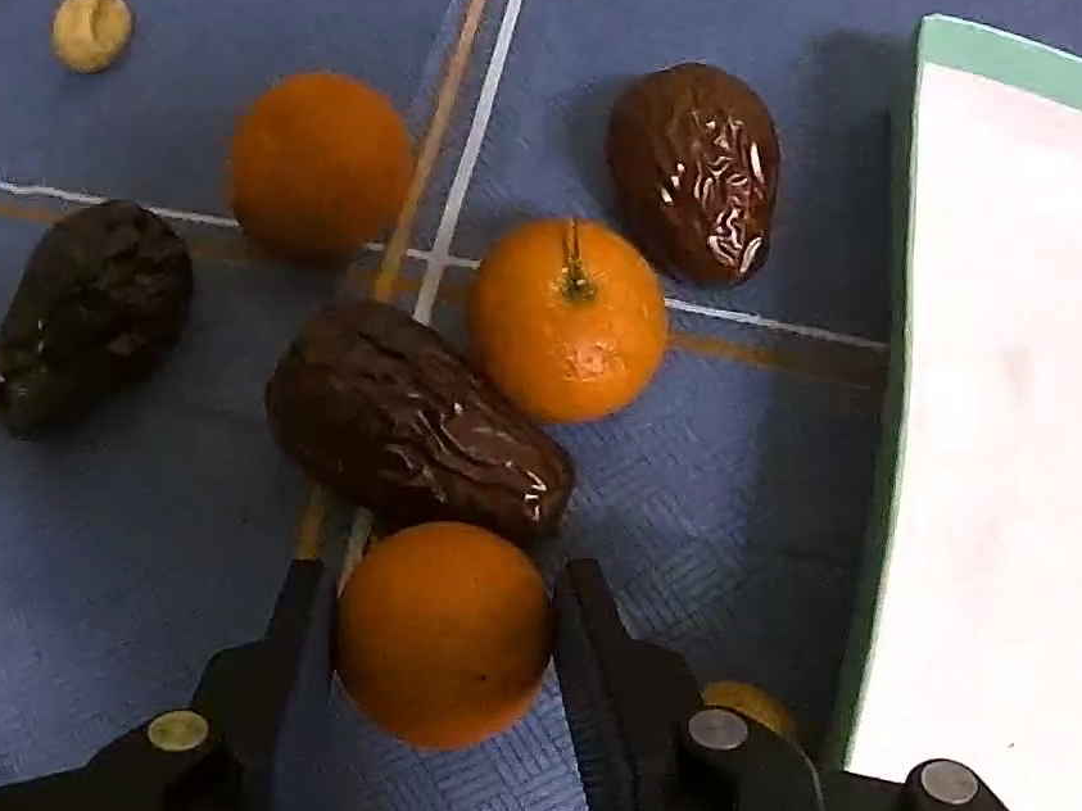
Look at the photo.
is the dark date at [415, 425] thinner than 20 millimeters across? no
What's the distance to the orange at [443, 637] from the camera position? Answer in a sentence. Measured from the camera, the orange at [443, 637] is 101 millimeters away.
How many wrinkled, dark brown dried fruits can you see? Three.
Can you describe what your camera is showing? My gripper is around an orange fruit on a blue patterned cloth, with more orange fruits, wrinkled dark dried fruits and a white object with a green edge nearby.
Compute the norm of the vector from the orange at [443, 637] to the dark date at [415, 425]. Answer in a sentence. In the real scene, the orange at [443, 637] and the dark date at [415, 425] are separated by 35 millimeters, point to point.
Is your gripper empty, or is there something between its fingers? There is a round orange fruit between its fingers.
